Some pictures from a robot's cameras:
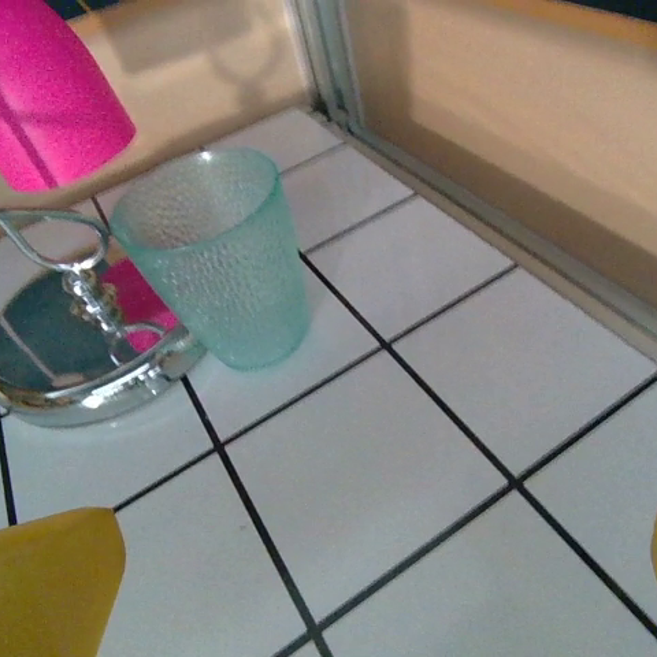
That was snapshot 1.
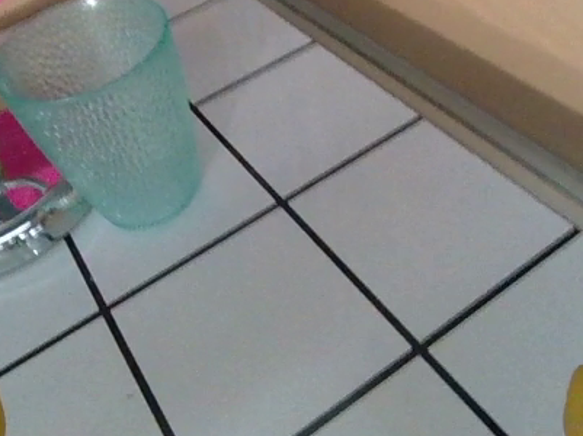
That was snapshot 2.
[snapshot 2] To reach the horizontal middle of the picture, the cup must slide right.
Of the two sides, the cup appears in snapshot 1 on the left.
